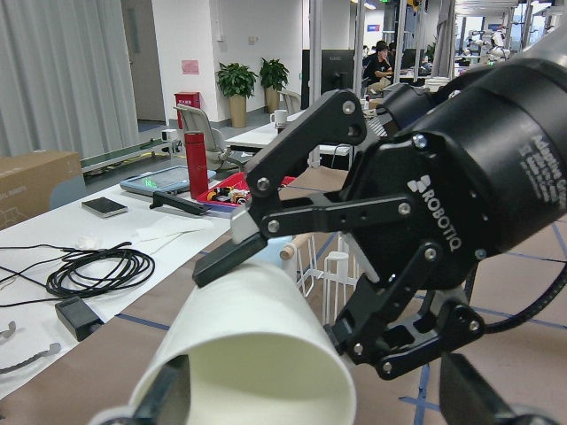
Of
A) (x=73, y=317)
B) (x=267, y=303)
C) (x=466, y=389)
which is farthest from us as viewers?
(x=73, y=317)

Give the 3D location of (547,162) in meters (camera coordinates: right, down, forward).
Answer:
(0.102, -0.020, 0.159)

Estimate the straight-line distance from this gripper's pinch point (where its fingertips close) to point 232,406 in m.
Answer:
0.046

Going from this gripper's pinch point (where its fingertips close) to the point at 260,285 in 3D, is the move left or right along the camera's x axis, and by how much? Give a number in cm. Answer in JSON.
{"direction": "left", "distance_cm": 2.3}

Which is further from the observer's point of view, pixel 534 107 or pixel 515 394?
pixel 515 394

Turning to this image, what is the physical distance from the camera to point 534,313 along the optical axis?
0.221 metres

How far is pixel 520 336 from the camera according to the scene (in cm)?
61.6

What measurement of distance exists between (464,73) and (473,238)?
0.102 metres

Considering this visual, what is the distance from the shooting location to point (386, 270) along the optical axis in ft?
0.625

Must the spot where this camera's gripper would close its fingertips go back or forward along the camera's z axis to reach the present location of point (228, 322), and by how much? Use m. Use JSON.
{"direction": "back", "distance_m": 0.025}

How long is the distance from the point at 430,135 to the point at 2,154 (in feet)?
13.048

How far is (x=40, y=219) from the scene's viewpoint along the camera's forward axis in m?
1.235

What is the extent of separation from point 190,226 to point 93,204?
374mm

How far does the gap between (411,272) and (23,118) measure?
406.4 cm

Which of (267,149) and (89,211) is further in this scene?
(89,211)

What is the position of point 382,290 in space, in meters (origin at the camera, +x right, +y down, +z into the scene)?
(0.046, 0.036, 0.194)

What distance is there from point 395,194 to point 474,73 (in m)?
0.096

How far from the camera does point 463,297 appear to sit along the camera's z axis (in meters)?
0.205

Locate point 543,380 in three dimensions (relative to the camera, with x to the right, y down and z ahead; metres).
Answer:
(0.338, 0.218, 0.535)

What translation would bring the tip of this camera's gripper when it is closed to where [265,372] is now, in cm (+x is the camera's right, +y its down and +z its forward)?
(-2.1, 1.3, 2.2)

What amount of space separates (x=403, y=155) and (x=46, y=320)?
81.6 cm

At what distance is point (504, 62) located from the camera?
0.640 feet

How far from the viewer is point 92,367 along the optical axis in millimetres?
558

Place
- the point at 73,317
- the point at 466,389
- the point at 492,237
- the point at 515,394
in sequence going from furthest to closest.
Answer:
the point at 73,317 → the point at 515,394 → the point at 492,237 → the point at 466,389

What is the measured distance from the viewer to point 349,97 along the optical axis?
17.2 centimetres

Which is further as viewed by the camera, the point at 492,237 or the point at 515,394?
the point at 515,394

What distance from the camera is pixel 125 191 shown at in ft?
4.771
